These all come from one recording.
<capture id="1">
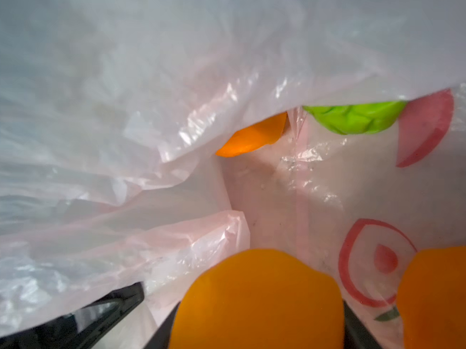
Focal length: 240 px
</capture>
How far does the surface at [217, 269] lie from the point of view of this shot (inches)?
3.2 inches
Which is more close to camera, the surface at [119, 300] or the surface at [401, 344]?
the surface at [401, 344]
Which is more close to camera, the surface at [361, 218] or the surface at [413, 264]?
the surface at [413, 264]
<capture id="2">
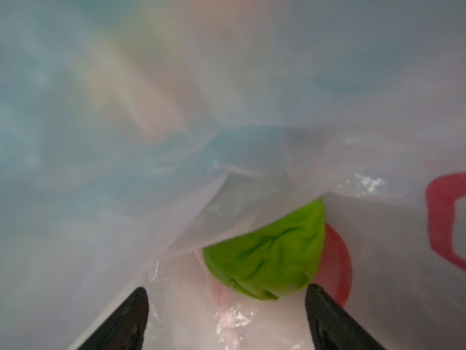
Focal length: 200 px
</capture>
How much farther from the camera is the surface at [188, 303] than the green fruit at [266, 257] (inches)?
2.3 inches
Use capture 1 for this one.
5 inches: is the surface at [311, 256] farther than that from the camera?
yes
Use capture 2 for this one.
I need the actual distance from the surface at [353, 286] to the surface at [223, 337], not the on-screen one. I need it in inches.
3.8 inches
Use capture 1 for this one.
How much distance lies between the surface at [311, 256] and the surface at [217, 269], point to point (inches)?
4.3 inches
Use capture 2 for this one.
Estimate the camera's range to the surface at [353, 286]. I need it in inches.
4.7 inches
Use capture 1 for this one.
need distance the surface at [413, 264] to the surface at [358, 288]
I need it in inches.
1.6 inches
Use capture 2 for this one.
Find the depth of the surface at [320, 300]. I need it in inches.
3.2 inches
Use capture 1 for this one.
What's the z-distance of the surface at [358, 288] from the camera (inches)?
5.8 inches
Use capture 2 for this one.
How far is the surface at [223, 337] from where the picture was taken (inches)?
5.6 inches
